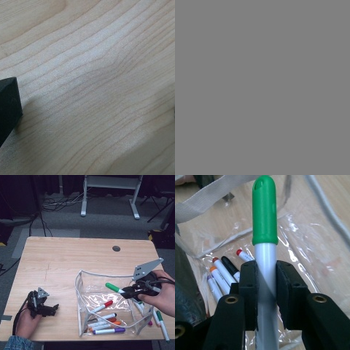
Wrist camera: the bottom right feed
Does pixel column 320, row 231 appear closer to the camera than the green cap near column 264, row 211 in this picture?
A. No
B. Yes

A

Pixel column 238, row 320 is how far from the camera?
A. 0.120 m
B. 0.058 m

B

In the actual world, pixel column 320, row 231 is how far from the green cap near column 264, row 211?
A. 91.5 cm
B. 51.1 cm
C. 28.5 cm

C

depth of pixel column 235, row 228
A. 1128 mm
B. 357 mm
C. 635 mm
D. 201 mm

B

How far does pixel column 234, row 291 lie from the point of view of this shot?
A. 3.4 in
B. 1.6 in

A

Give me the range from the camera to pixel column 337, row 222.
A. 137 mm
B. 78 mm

A

